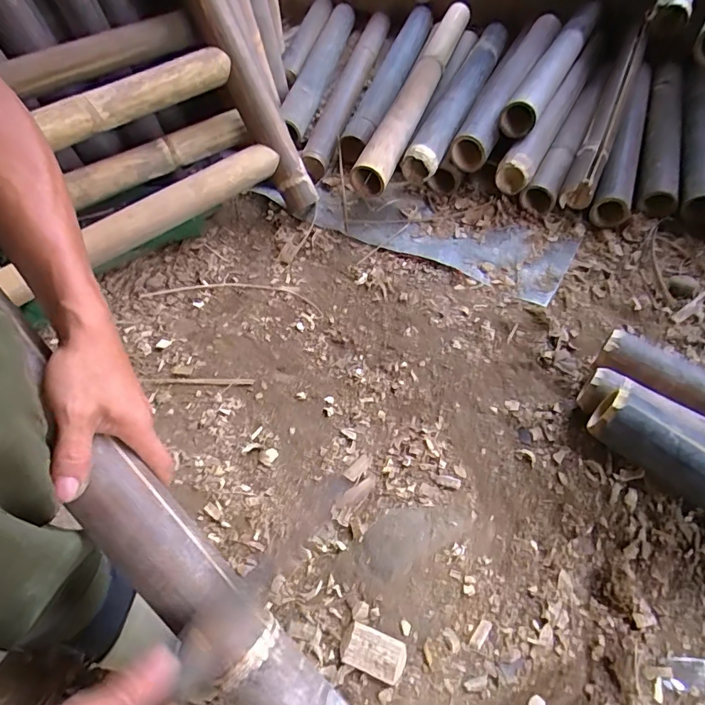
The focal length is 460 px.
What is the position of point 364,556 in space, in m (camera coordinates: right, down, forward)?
(0.012, 0.214, 0.477)

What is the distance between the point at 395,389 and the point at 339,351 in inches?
4.03

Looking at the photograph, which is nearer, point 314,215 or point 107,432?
point 107,432

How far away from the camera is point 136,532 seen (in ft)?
1.087

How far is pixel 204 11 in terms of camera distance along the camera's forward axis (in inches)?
25.85

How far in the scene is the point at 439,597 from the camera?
1.524 feet

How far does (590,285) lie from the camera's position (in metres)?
0.703

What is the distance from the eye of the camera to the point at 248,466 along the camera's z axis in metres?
0.557

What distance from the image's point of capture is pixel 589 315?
26.39 inches

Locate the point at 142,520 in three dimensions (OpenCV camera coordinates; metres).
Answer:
(-0.155, 0.124, 0.338)

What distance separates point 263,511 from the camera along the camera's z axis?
20.66 inches

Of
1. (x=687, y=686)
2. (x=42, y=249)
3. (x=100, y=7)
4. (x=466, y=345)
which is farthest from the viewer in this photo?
(x=100, y=7)

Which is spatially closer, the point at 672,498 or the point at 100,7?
the point at 672,498

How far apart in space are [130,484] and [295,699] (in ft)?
0.672

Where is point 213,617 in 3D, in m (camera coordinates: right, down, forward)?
(-0.102, 0.196, 0.337)

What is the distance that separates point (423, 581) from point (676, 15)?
0.878 m

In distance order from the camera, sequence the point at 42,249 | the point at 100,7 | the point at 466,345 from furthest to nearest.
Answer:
the point at 100,7, the point at 466,345, the point at 42,249

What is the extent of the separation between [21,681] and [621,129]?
114.3 centimetres

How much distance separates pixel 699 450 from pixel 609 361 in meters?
0.142

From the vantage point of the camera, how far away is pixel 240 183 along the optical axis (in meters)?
0.728

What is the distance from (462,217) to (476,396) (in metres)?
0.356

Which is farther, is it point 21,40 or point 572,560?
point 21,40

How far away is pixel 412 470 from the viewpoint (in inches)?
21.40
